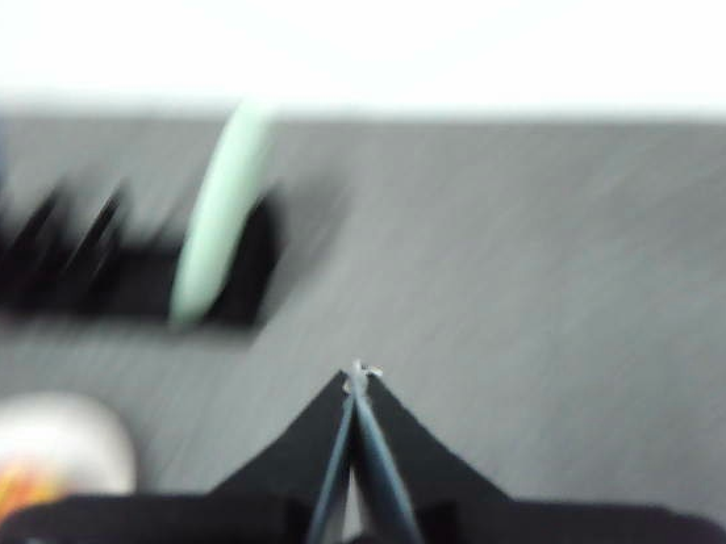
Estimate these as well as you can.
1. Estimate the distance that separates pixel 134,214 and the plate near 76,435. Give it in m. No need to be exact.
0.28 m
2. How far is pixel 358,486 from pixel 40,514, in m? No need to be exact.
0.07 m
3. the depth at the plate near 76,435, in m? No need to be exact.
0.48 m
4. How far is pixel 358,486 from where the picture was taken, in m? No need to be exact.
0.11 m
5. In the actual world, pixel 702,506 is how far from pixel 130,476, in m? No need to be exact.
0.42 m
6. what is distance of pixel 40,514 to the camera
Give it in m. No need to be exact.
0.05 m
